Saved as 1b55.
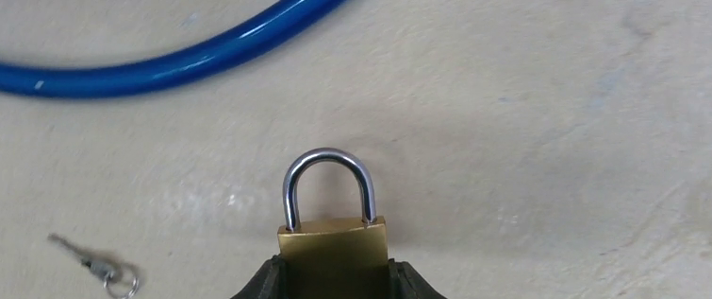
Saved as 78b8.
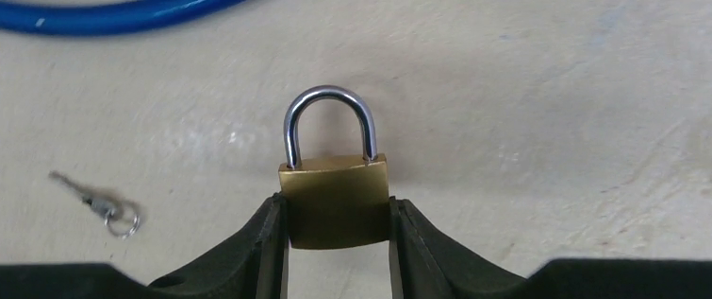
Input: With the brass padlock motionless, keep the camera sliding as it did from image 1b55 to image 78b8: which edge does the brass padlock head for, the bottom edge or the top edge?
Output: the top edge
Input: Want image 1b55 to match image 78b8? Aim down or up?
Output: down
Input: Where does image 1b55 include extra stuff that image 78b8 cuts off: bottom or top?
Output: top
